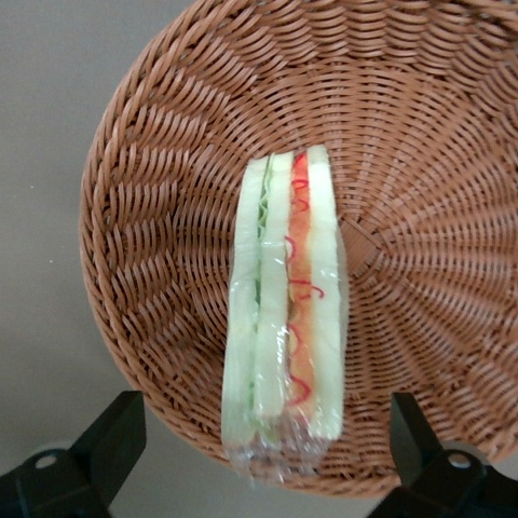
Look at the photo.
Homework: in the wrist camera image, how far above or below the gripper axis is the sandwich near column 286, row 313? up: 0.028 m
Is the gripper going to be short of the basket near column 472, row 162 even after moving 0.07 m in the direction it points? yep
To center the basket near column 472, row 162 on the gripper's axis, what sideways and vertical motion is required? right: 0.112 m, up: 0.097 m
What's the forward offset of the sandwich near column 286, row 313 from the fingertips along the tool axis? 0.021 m
